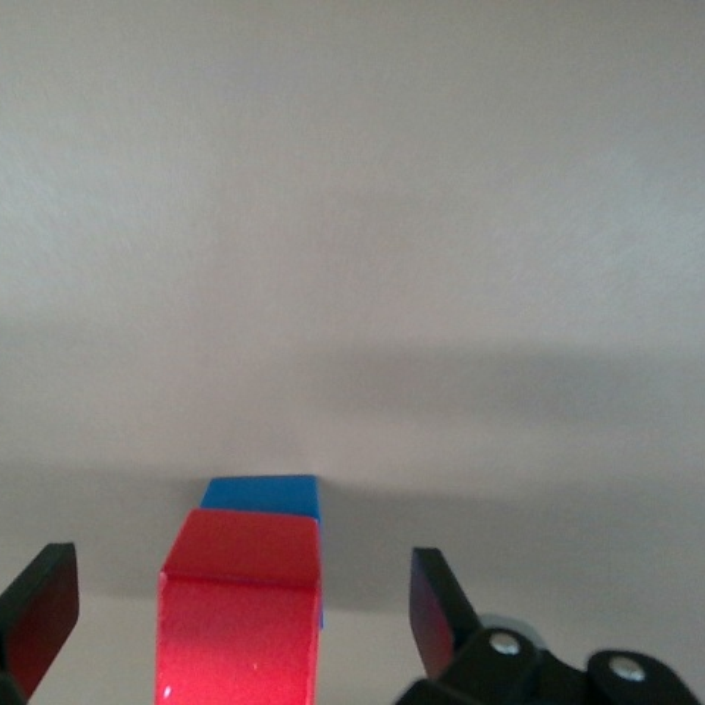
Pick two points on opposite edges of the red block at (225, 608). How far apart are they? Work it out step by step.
Actual size ≈ 5.0 cm
Edges: (159, 606), (318, 612)
Size in pixels = √((318 − 159)² + (612 − 606)²) = 159 px
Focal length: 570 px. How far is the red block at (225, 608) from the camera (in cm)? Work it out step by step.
Depth = focal length × actual size / size in pixels = 570 × 5.0 / 159 = 17.9 cm
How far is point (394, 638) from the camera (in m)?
0.273
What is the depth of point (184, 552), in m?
0.193
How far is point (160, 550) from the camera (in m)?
0.271
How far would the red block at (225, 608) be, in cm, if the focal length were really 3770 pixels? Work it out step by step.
Depth = focal length × actual size / size in pixels = 3770 × 5.0 / 159 = 118.6 cm
